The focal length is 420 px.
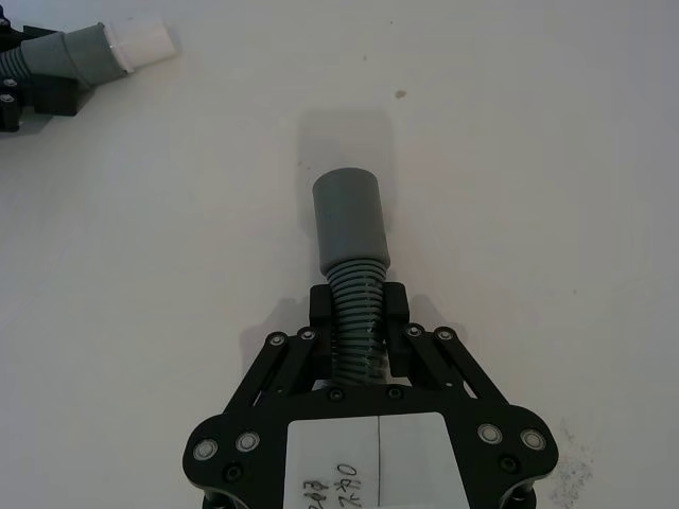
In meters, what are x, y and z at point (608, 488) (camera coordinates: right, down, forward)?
(0.091, 0.080, 0.140)

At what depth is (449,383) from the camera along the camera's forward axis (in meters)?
0.129

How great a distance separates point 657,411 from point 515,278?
66mm

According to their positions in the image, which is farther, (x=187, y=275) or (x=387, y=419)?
(x=187, y=275)

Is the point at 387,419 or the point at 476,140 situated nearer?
the point at 387,419

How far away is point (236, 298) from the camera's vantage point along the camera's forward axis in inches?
6.53

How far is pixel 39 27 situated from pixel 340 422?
0.813ft

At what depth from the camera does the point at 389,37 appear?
0.196 metres

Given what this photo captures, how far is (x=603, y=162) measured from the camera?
0.172m

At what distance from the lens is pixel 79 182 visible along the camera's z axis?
185 millimetres

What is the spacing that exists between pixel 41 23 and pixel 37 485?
21.9 centimetres

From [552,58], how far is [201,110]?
0.531 feet

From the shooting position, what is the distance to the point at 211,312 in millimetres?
165

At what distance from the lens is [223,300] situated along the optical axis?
0.166 meters

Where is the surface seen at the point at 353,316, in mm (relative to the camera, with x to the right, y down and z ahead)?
(5, 24, 159)

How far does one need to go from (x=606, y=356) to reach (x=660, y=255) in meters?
0.047

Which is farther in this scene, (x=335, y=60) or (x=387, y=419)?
(x=335, y=60)

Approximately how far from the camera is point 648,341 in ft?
0.501

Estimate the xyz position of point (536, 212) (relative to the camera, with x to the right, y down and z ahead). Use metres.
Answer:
(0.079, -0.017, 0.169)

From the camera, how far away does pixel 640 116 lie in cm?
17.7

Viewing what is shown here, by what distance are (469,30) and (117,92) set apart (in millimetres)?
170
